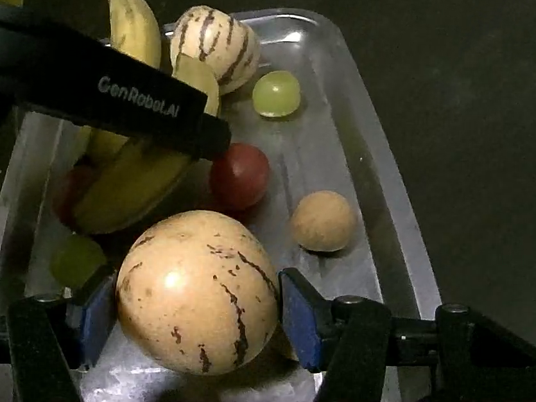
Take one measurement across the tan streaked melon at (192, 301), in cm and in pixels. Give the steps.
Real size ≈ 4.6 cm
Opposite edges: (145, 353), (254, 235)
Size in pixels = sqrt((254 - 145)^2 + (353 - 235)^2) = 161 px
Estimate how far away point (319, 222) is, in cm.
20.0
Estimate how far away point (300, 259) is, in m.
0.216
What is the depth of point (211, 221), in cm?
13.7
